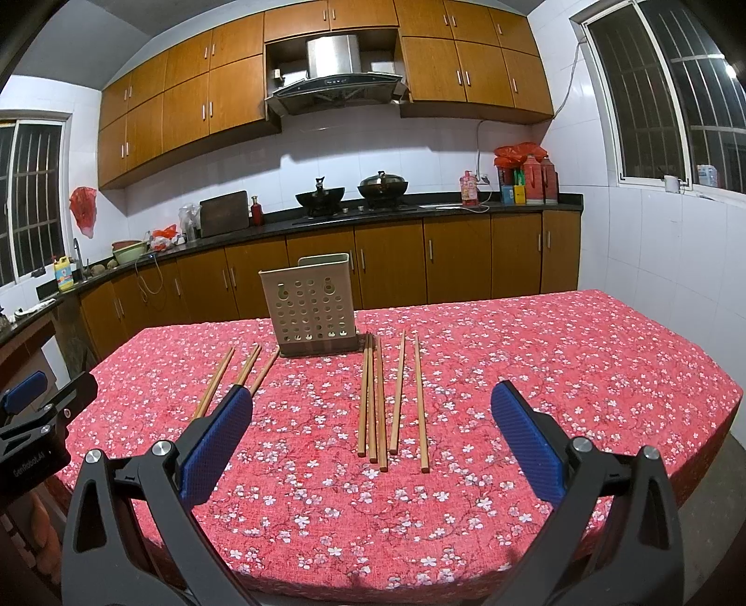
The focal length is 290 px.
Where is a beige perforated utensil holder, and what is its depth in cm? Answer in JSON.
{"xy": [309, 297], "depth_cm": 41.5}
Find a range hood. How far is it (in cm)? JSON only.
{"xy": [335, 83], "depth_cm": 134.1}
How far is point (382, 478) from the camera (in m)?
0.22
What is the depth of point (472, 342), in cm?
43.7
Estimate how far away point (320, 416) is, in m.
0.31
